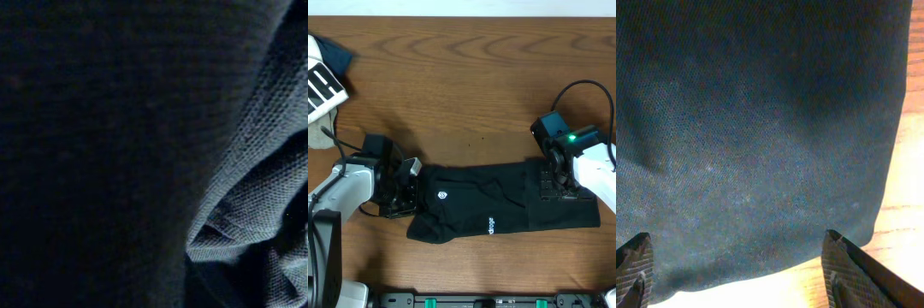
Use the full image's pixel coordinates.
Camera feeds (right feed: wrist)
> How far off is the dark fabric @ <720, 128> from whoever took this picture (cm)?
13.0cm.
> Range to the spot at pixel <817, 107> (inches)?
5.5in.
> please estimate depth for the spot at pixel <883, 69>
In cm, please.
14.0cm.
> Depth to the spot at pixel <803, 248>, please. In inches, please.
7.4in.
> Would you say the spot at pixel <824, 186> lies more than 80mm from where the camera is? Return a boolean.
True
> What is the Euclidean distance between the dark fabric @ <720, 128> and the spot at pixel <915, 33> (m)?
0.106m.
